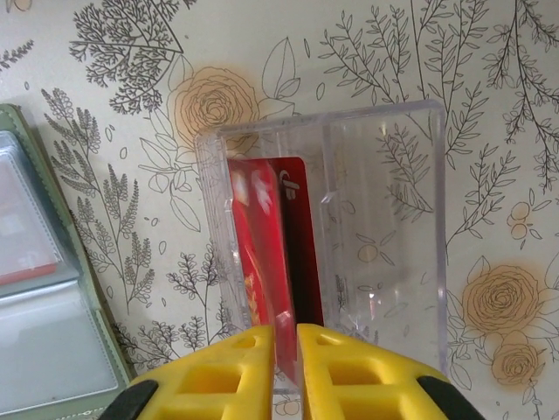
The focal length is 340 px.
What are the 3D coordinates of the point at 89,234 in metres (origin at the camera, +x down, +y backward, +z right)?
(0.012, -0.164, -0.093)

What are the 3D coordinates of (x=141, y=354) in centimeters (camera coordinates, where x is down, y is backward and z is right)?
(7.7, -18.0, -7.5)

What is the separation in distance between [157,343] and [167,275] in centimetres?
4.0

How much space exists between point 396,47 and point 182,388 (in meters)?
0.15

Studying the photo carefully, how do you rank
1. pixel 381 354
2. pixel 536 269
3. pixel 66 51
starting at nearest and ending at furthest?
pixel 381 354 → pixel 66 51 → pixel 536 269

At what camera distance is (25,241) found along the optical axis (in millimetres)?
151

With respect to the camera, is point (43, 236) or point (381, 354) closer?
point (381, 354)

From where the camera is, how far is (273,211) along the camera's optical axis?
0.345 ft

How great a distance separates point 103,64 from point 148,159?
0.04 m

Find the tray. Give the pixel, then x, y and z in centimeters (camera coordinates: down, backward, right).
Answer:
(383,236), at (1.3, -16.8, 5.0)

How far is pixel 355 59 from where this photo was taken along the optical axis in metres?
0.15

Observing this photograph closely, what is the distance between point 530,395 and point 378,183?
155 millimetres

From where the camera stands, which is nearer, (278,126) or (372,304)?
(278,126)

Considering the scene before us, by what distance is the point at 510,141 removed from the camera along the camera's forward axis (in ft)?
0.52

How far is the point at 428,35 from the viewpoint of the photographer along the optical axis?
0.485ft

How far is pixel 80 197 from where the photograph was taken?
0.16m

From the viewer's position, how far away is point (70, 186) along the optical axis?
159 millimetres

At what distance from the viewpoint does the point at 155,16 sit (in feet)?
0.47
